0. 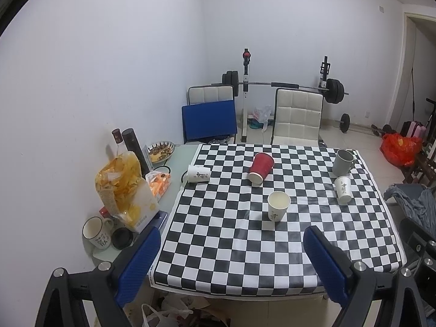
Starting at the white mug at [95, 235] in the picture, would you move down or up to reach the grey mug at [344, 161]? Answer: Up.
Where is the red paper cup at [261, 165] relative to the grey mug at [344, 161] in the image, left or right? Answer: Left.
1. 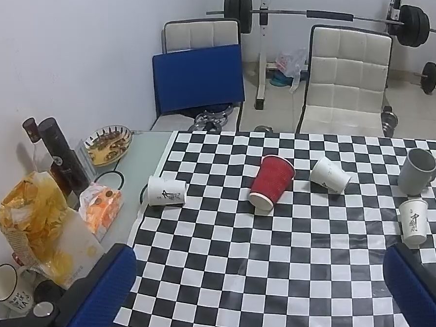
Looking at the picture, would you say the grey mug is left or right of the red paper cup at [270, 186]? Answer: Right.
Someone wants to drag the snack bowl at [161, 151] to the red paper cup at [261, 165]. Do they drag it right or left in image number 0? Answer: Right.
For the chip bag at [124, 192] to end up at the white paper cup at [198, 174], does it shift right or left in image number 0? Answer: Right.
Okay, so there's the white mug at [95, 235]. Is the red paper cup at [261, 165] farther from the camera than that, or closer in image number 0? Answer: Farther.
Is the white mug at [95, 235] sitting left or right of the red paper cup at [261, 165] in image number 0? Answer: Left.
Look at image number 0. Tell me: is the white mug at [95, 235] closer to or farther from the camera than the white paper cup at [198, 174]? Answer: Closer.
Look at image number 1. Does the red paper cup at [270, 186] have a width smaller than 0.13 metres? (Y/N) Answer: Y.
